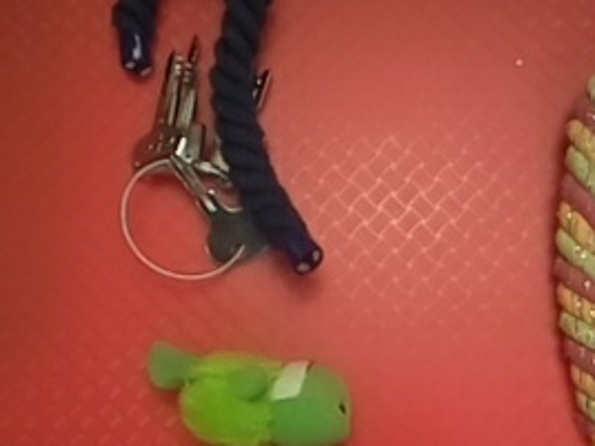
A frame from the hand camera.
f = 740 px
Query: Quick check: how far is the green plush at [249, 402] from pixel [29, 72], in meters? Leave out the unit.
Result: 0.168
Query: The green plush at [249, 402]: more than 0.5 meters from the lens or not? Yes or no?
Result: No
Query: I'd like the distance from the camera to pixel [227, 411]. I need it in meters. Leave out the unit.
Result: 0.247
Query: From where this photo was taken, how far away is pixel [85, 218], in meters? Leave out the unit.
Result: 0.303
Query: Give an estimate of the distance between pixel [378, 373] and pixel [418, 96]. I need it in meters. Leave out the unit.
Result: 0.112
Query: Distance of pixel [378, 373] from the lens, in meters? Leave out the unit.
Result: 0.278
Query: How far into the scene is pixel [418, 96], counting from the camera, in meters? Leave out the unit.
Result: 0.300
